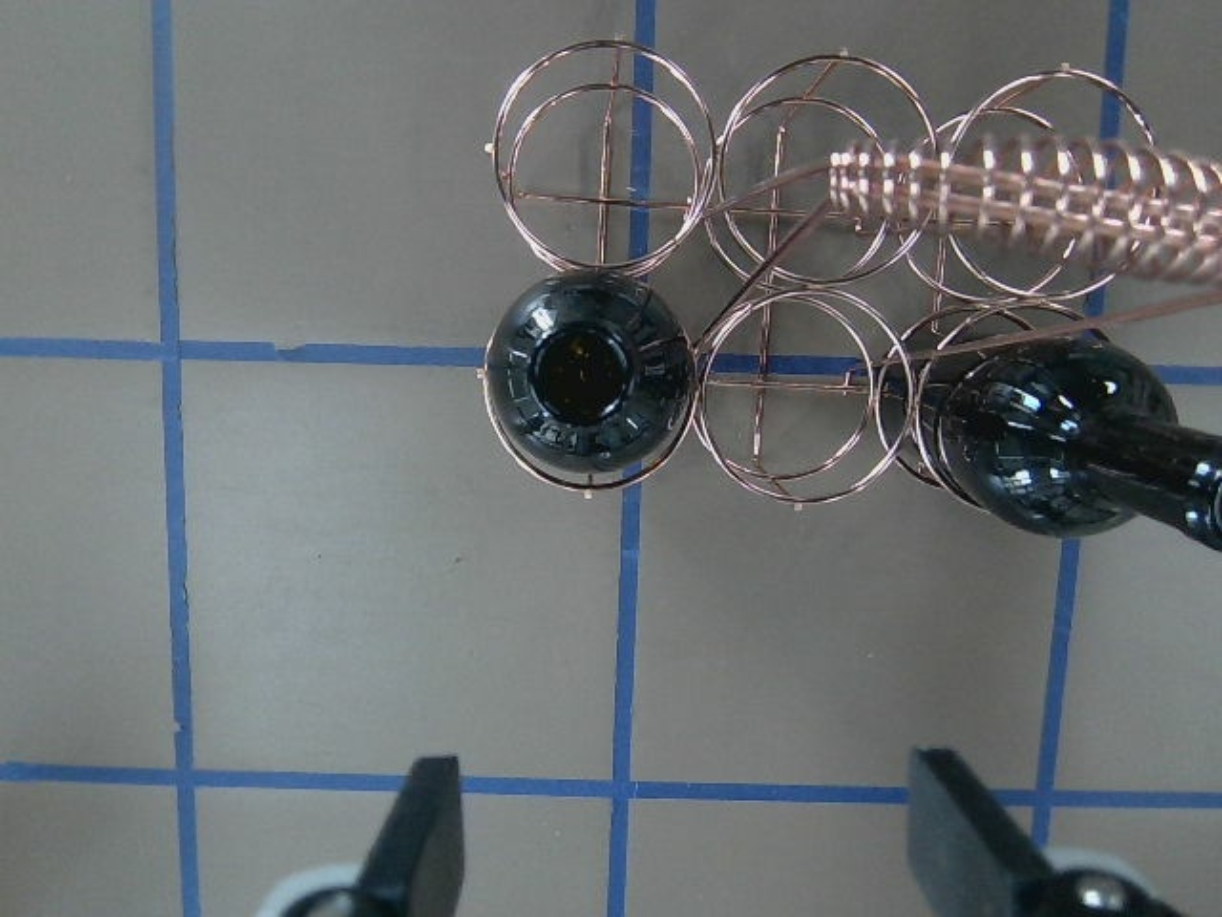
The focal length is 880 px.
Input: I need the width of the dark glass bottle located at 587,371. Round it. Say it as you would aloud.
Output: Seven centimetres
